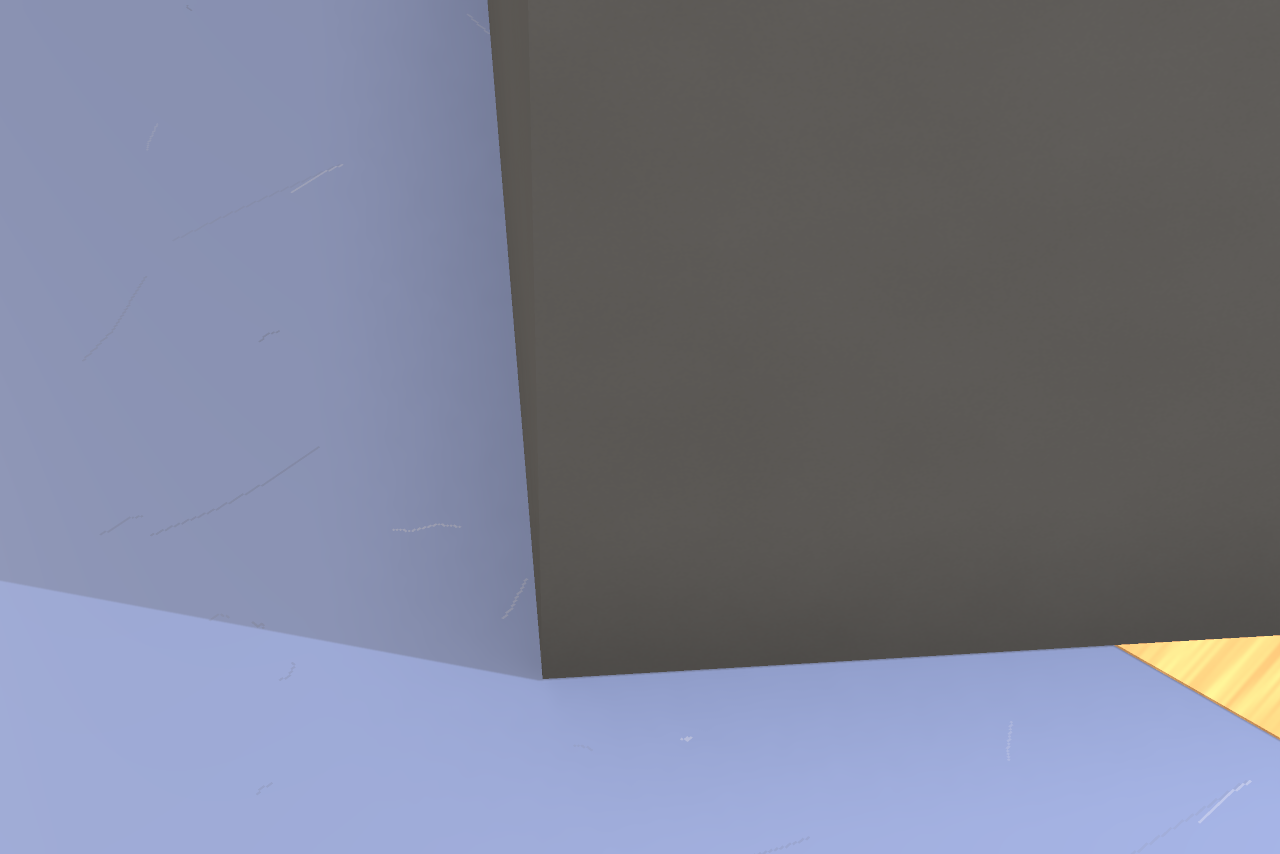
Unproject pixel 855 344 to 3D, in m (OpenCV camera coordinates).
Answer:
(0.034, -0.013, 0.489)

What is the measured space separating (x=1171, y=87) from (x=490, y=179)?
8.29 inches

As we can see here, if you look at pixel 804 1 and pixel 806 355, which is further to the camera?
pixel 806 355

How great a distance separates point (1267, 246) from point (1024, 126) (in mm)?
49

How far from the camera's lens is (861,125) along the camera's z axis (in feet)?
1.50

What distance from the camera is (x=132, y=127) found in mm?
647

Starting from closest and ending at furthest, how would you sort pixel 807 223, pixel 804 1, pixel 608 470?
pixel 804 1 < pixel 807 223 < pixel 608 470

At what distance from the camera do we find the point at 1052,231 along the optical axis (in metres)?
0.47

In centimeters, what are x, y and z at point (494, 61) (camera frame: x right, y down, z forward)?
(-3.1, -7.7, 64.4)

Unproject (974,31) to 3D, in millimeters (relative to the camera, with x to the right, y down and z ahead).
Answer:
(49, -57, 446)

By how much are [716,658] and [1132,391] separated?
9.0cm

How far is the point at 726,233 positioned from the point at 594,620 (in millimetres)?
90

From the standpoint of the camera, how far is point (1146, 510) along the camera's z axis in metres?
0.52

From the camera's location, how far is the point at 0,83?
657mm

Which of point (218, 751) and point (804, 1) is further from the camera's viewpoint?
point (218, 751)

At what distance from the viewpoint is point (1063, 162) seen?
1.526 feet

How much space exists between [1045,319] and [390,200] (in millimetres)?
186

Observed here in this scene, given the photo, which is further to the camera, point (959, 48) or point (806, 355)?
point (806, 355)

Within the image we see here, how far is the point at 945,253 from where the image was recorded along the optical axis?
0.48 meters

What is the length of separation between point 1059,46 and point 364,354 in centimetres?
19.3

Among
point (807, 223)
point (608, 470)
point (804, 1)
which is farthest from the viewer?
point (608, 470)

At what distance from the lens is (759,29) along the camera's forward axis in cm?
44.2

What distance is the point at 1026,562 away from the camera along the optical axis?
20.85 inches
